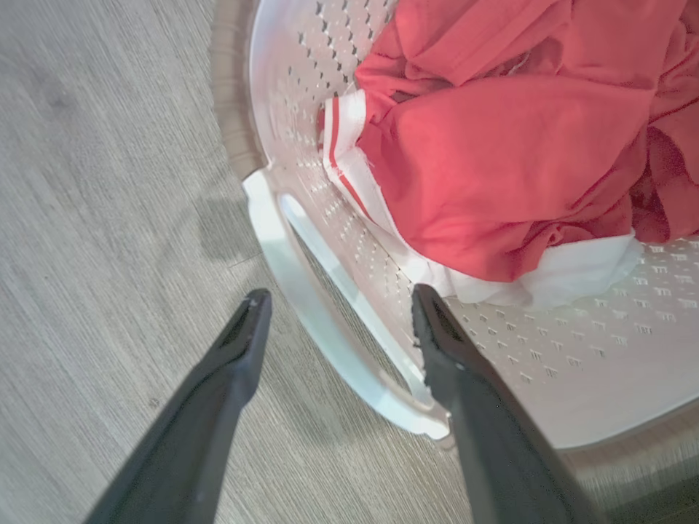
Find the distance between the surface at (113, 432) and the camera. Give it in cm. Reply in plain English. Looking through the camera, the surface at (113, 432) is about 33.1 cm away.
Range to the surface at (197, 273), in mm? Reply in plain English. The camera sees the surface at (197, 273) at a depth of 288 mm.
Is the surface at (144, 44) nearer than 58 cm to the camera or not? yes
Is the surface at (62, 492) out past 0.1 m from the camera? yes
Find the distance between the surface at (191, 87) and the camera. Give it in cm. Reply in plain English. From the lens, the surface at (191, 87) is about 24.9 cm away.
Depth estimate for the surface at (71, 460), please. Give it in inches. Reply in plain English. The estimated depth of the surface at (71, 460) from the camera is 13.5 in.
